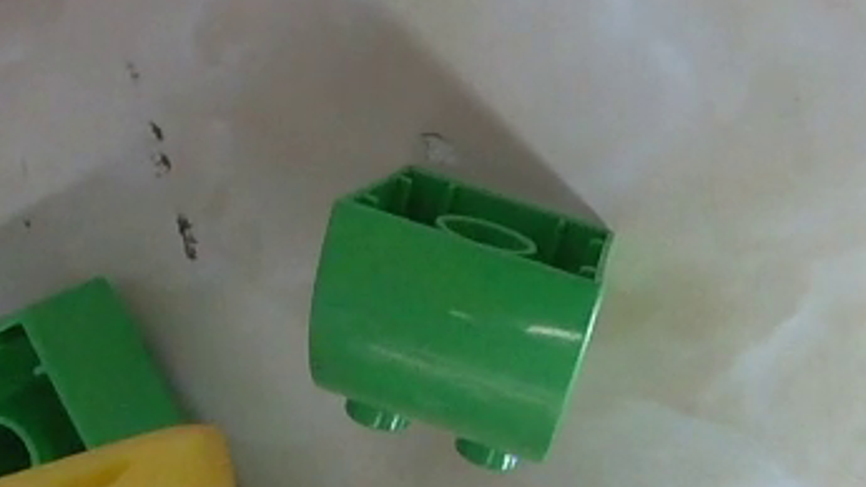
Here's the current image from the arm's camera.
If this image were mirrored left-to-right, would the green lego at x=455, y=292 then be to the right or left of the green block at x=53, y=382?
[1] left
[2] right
[1] left
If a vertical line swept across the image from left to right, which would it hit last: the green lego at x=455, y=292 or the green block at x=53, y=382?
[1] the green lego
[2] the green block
[1] the green lego
